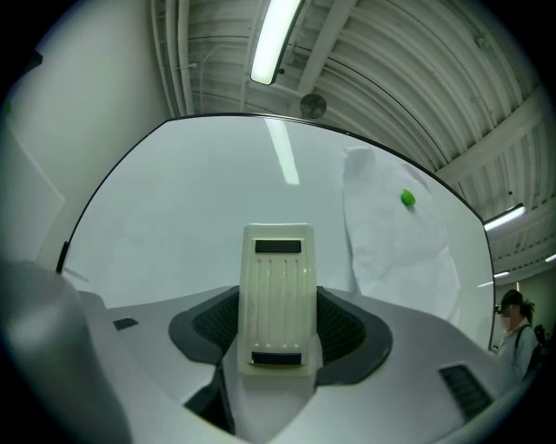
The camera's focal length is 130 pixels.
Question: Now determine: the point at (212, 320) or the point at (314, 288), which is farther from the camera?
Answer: the point at (314, 288)

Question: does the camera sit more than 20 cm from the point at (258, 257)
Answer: no

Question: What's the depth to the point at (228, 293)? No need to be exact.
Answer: 8 cm

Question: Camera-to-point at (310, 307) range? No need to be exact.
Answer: 8 cm

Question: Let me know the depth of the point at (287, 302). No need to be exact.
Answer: 8 cm

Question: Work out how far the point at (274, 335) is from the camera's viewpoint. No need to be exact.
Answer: 8 cm

